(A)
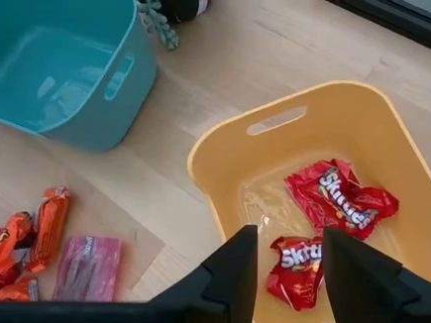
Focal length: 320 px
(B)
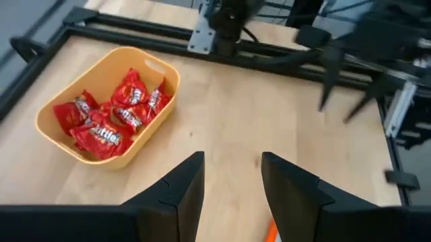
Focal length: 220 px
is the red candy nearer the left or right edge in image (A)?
right
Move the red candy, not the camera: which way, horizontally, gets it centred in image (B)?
right
